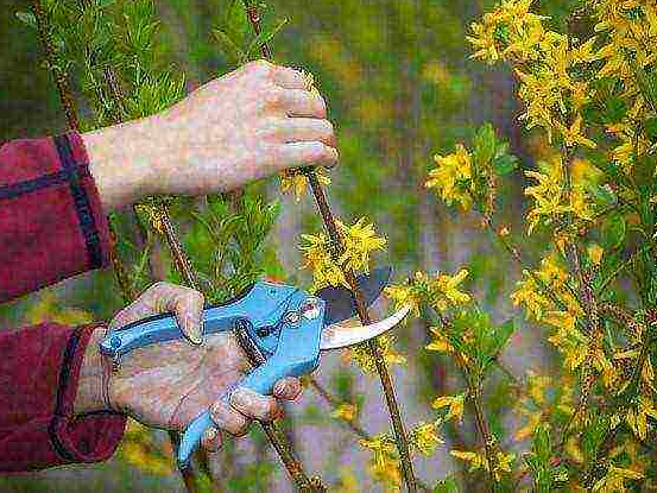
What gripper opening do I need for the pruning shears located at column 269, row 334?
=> About 71 mm, judging by the image.
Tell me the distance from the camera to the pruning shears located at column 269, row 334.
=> It's roughly 956 mm from the lens.
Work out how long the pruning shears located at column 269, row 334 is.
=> Looks like 195 mm.
